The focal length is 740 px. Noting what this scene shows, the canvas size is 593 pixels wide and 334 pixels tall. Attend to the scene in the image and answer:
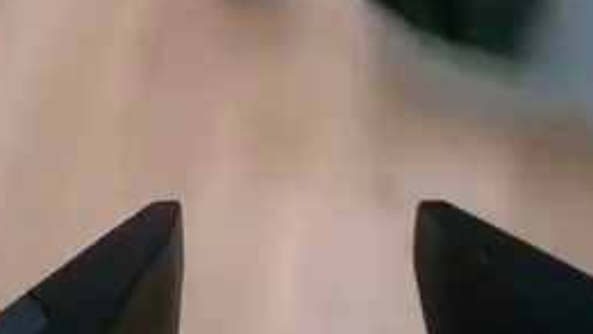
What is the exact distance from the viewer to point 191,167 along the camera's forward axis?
0.346 meters

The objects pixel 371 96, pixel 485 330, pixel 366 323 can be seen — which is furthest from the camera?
pixel 371 96

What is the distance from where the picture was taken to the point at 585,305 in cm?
7.5

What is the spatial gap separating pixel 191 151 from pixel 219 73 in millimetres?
41

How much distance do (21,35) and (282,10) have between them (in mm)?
141

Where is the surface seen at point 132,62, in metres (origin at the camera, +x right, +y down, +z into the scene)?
(-0.084, -0.053, 0.366)

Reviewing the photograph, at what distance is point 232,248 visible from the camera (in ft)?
1.090

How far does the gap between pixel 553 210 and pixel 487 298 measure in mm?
249

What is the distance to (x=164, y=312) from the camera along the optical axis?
0.090 meters

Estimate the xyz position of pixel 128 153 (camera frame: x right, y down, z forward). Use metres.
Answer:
(-0.082, -0.007, 0.352)

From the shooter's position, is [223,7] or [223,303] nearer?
[223,303]

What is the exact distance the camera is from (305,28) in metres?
0.359

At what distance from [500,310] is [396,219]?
246 millimetres

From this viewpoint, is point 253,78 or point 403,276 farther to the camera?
point 253,78

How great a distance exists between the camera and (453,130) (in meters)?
0.335

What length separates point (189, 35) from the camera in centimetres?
36.6

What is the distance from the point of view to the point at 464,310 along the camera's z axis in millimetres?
92

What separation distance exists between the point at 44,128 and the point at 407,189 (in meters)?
0.181

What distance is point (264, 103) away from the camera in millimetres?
350

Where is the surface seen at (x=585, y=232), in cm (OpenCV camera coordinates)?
(11.7, 2.6, 31.5)

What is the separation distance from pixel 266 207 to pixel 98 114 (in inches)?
3.90

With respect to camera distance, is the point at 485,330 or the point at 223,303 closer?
the point at 485,330

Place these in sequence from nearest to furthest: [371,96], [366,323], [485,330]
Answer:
1. [485,330]
2. [366,323]
3. [371,96]
